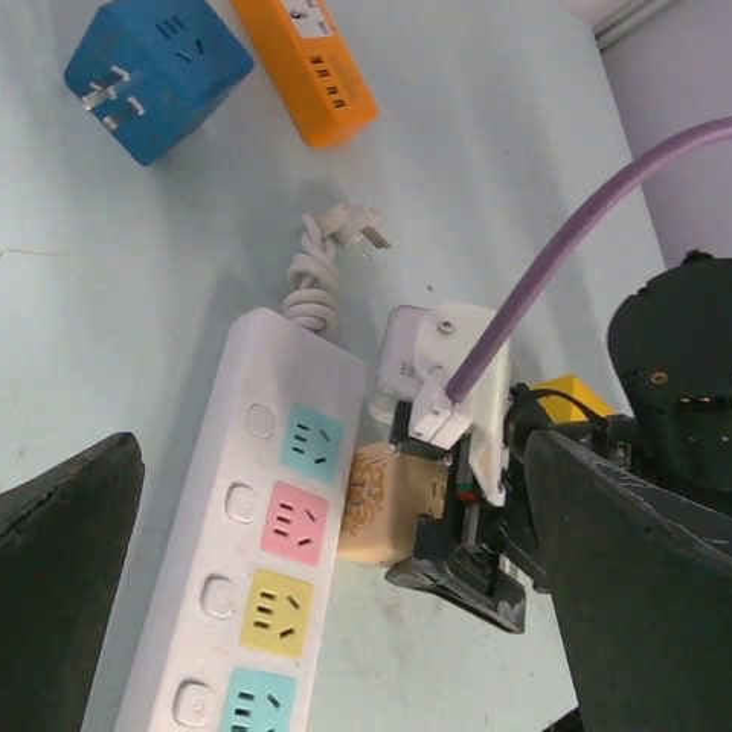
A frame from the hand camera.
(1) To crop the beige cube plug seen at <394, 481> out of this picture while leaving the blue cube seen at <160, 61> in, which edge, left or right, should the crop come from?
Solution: right
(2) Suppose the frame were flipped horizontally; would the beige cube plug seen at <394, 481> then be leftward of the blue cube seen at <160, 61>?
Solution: yes
